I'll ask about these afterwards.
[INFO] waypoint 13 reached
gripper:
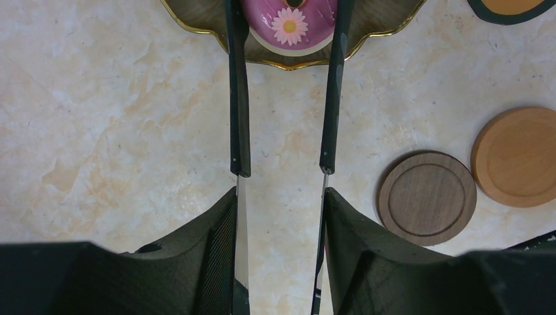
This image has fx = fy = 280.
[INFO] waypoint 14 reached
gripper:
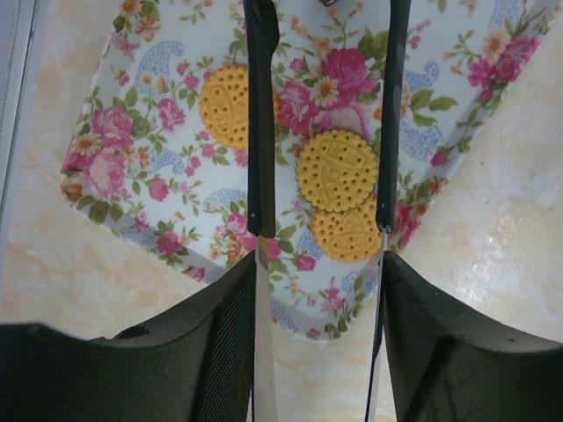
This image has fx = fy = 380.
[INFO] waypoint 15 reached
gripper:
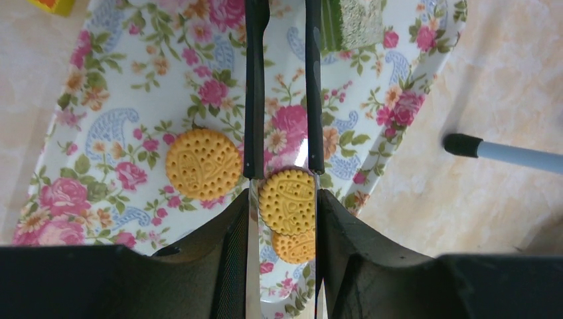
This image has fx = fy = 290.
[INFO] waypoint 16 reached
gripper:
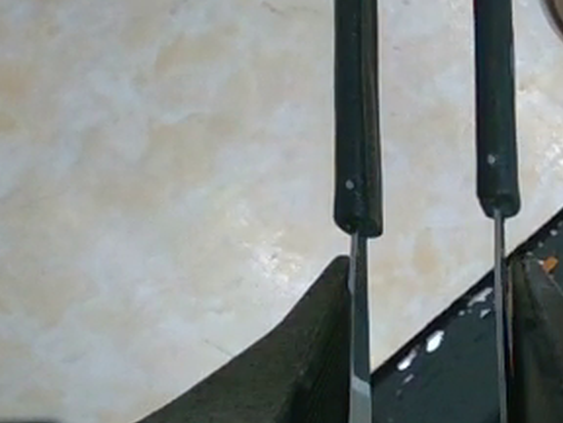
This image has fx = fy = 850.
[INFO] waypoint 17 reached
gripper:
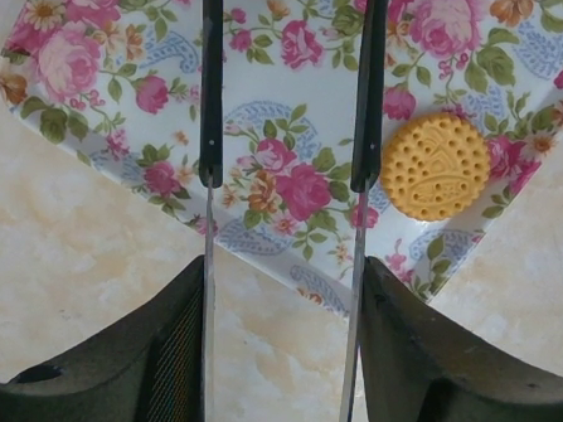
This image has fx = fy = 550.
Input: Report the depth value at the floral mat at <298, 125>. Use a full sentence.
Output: Relative to the camera, the floral mat at <298, 125> sits at a depth of 0.239 m.
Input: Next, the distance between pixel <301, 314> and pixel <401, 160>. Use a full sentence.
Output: Pixel <401, 160> lies at a distance from pixel <301, 314> of about 0.092 m.
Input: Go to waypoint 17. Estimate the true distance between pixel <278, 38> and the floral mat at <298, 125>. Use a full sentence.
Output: The real-world distance between pixel <278, 38> and the floral mat at <298, 125> is approximately 0.038 m.
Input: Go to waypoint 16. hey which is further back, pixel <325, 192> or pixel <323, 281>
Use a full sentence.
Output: Between pixel <325, 192> and pixel <323, 281>, the one lying at greater depth is pixel <325, 192>.
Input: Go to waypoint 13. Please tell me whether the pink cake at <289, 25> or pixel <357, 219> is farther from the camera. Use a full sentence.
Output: Of the pink cake at <289, 25> and pixel <357, 219>, the one sitting further away is the pink cake at <289, 25>.
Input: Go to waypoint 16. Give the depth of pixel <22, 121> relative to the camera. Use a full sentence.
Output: Seen from the camera, pixel <22, 121> lies at a depth of 0.379 m.
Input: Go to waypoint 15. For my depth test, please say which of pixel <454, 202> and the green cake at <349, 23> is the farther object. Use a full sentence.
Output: In terms of distance to the camera, between pixel <454, 202> and the green cake at <349, 23> the larger belongs to pixel <454, 202>.
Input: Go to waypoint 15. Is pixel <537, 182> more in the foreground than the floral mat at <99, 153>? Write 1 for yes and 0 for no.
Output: 0
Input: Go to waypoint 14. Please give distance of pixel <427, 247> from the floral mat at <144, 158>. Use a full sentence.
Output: As the crow flies, pixel <427, 247> to the floral mat at <144, 158> is 0.194 m.
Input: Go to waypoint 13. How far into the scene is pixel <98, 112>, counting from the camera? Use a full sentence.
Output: Relative to the camera, pixel <98, 112> sits at a depth of 0.266 m.
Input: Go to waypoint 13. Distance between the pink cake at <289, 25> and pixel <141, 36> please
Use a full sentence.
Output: Measured in 3D, the distance from the pink cake at <289, 25> to pixel <141, 36> is 0.165 m.
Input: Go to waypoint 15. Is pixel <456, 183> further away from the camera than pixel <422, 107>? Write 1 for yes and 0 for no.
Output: 1
